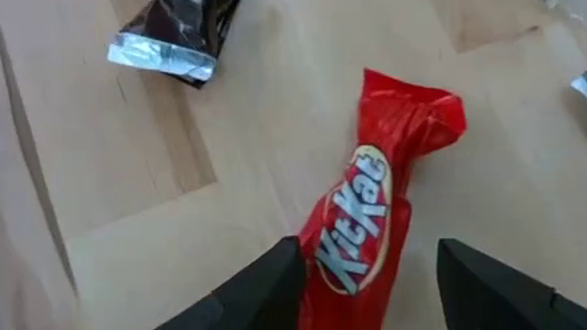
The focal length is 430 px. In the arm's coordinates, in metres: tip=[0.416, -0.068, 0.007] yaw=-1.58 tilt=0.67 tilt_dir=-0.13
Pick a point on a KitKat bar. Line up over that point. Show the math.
KitKat bar: at (354, 237)
Going straight down, the gripper lands at: (371, 256)
Offset right in the picture ≈ -0.006 m
Offset up in the picture ≈ 0.002 m
Picture right, in the arm's axes = (cos(yaw), sin(yaw)) = (cos(-1.58), sin(-1.58)) = (-0.009, -1.000)
Picture up, in the arm's axes = (-sin(yaw), cos(yaw)) = (1.000, -0.009)
Move = offset right * picture right + offset up * picture up = -0.006 * (-0.009, -1.000) + 0.002 * (1.000, -0.009) = (0.002, 0.006) m
New position = tip + move = (0.416, -0.068) + (0.002, 0.006) = (0.418, -0.062) m
Distance to move = sqrt(0.002^2 + 0.006^2) = 0.006 m
Lined up before the move (within 0.02 m)? 0.006 < 0.02, so yes
